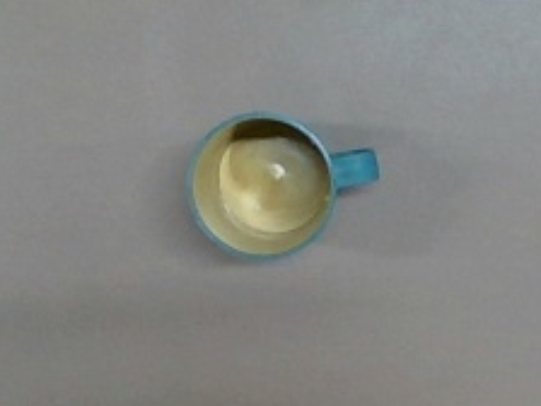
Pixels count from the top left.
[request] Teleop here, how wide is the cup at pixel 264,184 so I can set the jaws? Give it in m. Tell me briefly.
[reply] Maybe 0.092 meters.
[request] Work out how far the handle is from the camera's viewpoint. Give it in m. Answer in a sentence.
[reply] The handle sits about 0.566 meters away.
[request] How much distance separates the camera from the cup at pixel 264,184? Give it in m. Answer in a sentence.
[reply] It's about 0.608 meters away.
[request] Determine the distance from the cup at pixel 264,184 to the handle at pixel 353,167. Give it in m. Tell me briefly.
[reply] Approximately 0.072 meters.
